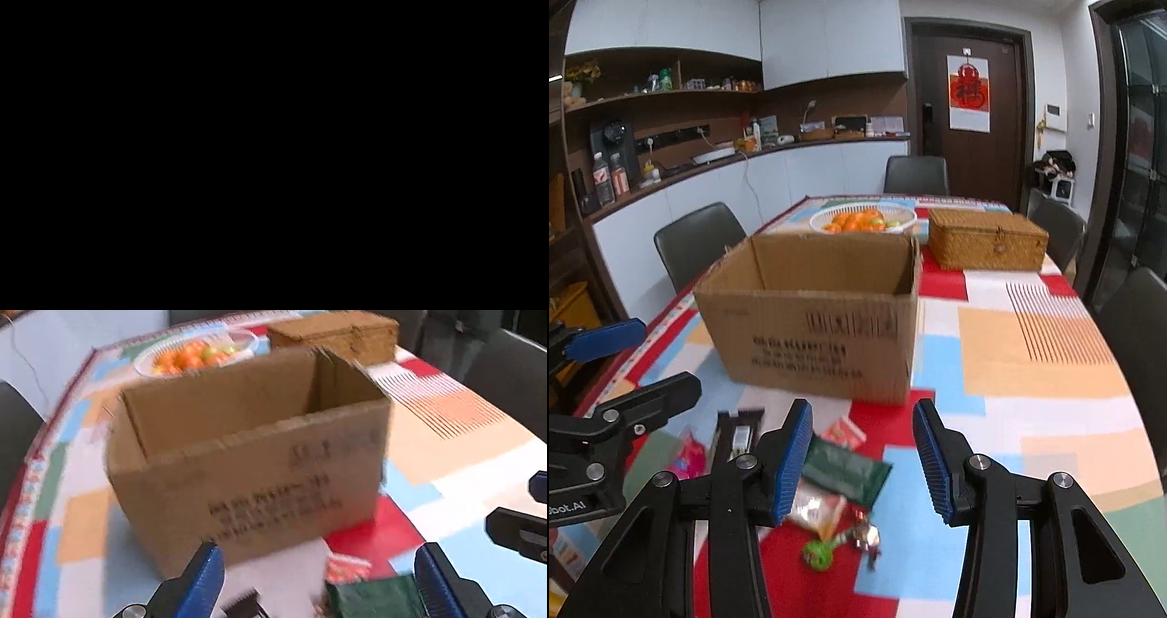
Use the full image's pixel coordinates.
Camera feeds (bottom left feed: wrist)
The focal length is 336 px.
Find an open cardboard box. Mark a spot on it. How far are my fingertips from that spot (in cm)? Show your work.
Where the fingertips would meet: at (318, 548), depth ≈ 13.1 cm
Open cardboard box: at (247, 451), depth ≈ 23.4 cm
Forward = object depth − fingertip depth = 23.4 − 13.1 = 10.3 cm
Right of the fingertips ≈ -5.0 cm
Down from the fingertips ≈ -4.2 cm
Straight-line distance = √(forward² + right² + down²) = √(10.3² + (-5.0)² + (-4.2)²) = 12.2 cm
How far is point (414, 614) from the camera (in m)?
0.263
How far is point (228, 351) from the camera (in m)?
0.673
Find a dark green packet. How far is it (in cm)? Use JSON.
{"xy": [373, 603], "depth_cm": 26.4}
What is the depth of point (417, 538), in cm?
33.8
